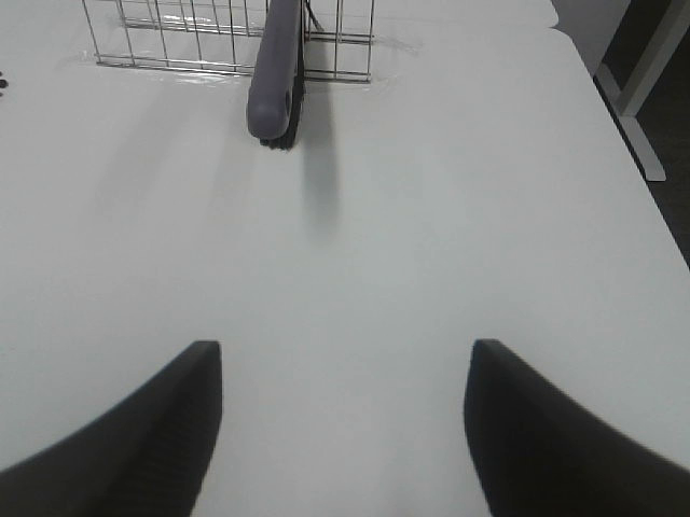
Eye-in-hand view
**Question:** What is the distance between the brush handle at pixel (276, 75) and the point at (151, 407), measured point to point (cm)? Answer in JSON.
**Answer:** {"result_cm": 32.5}

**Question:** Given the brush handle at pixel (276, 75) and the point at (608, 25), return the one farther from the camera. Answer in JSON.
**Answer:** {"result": "point at (608, 25)"}

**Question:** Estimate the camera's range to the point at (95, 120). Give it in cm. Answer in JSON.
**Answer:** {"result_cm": 53.3}

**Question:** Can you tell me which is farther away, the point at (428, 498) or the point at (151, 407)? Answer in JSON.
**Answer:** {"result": "point at (428, 498)"}

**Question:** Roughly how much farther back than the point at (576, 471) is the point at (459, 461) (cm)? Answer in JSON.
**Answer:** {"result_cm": 26.9}

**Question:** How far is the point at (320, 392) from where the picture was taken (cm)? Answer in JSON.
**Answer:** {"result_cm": 36.4}

